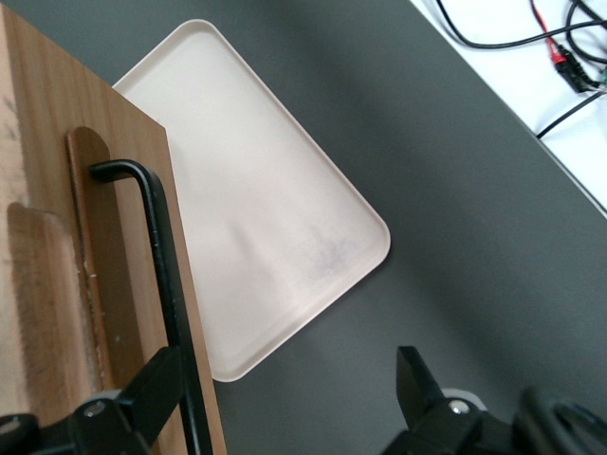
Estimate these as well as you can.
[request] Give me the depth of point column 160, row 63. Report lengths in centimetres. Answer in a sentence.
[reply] The camera sees point column 160, row 63 at a depth of 46.4 cm.
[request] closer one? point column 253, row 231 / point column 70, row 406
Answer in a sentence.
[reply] Of point column 70, row 406 and point column 253, row 231, the one nearer the lens is point column 70, row 406.
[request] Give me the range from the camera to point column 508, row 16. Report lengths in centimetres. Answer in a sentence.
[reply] Measured from the camera, point column 508, row 16 is 42.1 cm away.
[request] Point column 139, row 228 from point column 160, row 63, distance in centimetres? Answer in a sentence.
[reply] The Euclidean distance from point column 139, row 228 to point column 160, row 63 measures 33.2 cm.
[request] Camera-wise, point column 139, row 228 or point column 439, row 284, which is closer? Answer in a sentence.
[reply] Of point column 439, row 284 and point column 139, row 228, the one nearer the lens is point column 139, row 228.
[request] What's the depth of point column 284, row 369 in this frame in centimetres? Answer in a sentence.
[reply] Measured from the camera, point column 284, row 369 is 42.1 cm away.
